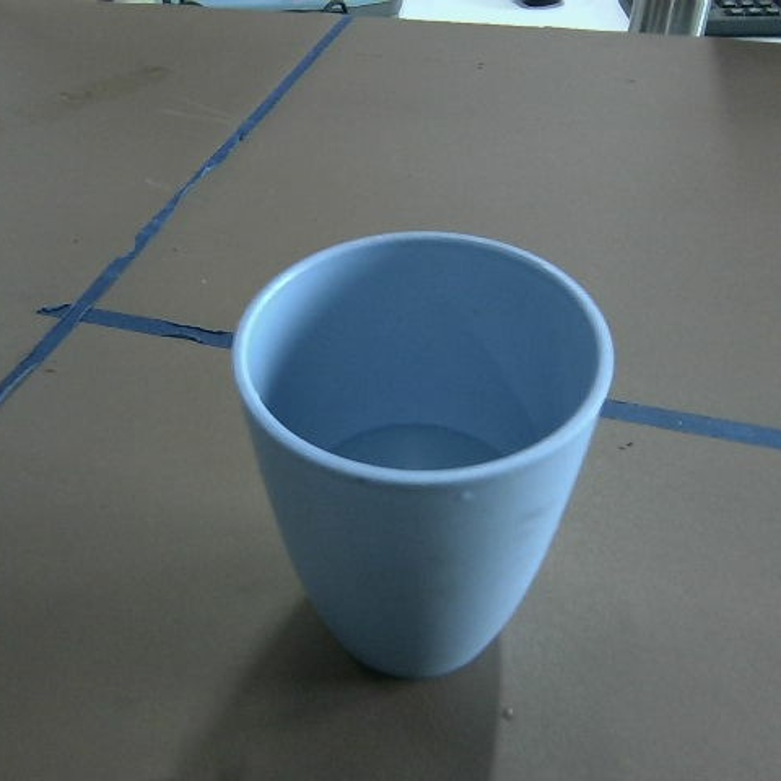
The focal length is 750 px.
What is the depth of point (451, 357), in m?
0.203
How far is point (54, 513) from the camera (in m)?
0.260
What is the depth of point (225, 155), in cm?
45.0
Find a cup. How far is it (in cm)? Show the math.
Position in the image: (425, 373)
Edges: (325, 620), (469, 236)
Size in pixels = sqrt((469 - 325)**2 + (620 - 236)**2) = 410 px
Physical size ~ 10.5 cm
Distance from the camera = focal length * physical size / size in pixels = 750 * 10.5 / 410 = 19.2 cm
